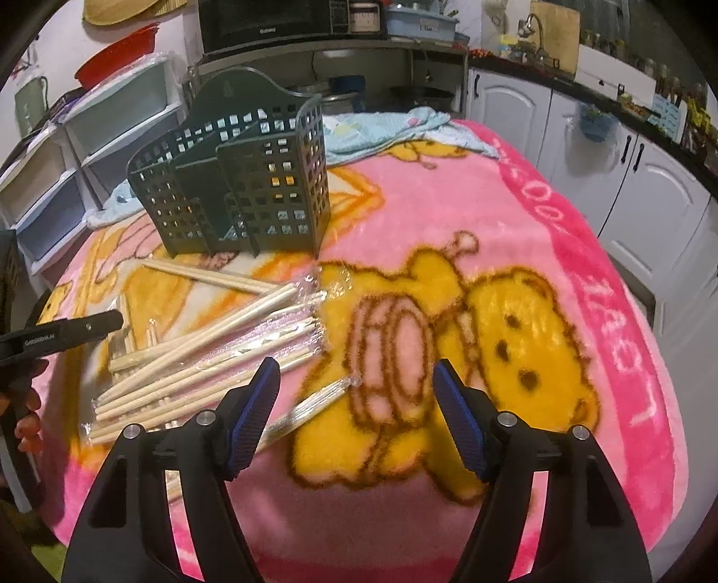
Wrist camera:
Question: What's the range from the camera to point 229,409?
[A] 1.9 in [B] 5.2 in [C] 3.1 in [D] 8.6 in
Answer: C

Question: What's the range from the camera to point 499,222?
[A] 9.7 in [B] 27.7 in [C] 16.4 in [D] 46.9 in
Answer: A

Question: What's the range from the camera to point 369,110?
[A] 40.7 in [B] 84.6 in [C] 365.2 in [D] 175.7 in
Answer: A

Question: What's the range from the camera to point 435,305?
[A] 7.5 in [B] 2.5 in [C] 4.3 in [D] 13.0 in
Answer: A

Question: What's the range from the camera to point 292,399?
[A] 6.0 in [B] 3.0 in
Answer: A

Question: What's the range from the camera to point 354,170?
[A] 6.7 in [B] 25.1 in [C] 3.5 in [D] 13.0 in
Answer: D

